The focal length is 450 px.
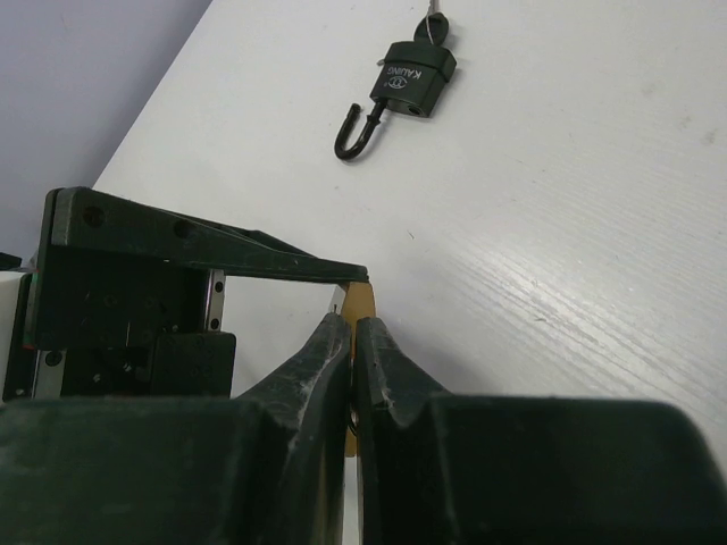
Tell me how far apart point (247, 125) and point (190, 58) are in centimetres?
21.4

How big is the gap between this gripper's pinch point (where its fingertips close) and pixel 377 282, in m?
0.179

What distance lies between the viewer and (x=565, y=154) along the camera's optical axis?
28.0 cm

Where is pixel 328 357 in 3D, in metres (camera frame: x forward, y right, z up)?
(0.102, -0.007, -0.020)

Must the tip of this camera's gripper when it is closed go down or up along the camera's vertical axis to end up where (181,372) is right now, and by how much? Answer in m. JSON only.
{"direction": "down", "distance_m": 0.031}

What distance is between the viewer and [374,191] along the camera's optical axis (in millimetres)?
355

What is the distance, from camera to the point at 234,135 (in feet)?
1.599

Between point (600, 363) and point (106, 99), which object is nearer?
point (600, 363)

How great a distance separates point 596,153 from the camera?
26.9 cm

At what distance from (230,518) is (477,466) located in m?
0.017

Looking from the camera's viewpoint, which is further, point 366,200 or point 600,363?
point 366,200

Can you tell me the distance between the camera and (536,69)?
31.0 cm

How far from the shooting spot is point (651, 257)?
0.237 m

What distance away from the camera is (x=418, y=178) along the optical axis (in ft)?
1.102

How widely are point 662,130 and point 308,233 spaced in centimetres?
25.7

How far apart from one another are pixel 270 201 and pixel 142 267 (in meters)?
0.234

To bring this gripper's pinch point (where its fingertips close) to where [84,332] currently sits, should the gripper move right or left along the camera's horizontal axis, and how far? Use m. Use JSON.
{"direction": "left", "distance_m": 0.105}

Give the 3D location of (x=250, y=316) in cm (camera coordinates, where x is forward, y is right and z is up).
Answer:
(38.7, -9.6, -4.1)

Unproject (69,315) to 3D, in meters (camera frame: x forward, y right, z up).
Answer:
(0.167, -0.110, -0.017)

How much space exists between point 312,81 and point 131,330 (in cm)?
33.5

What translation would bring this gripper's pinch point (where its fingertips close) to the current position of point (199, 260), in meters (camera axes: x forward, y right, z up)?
(0.033, -0.064, 0.022)

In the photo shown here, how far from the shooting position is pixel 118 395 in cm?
19.8

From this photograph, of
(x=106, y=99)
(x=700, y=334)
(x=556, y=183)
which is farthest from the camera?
(x=106, y=99)

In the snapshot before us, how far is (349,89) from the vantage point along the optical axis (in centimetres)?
40.8

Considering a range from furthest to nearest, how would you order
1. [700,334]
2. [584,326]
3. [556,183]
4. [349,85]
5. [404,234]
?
[349,85] > [404,234] > [556,183] > [584,326] > [700,334]

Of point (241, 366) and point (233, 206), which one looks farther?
point (233, 206)

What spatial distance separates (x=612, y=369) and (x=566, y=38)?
225 millimetres
